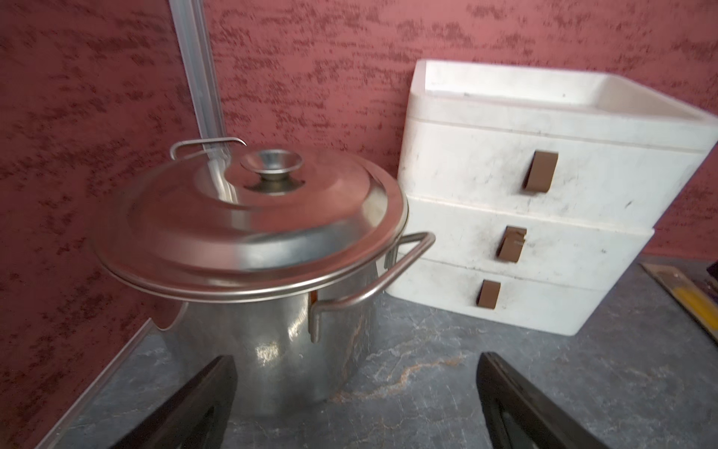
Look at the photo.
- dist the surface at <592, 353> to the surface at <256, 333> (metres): 0.398
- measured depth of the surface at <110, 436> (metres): 0.218
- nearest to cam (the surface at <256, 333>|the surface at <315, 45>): surface at <256, 333>
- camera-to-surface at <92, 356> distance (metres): 0.288
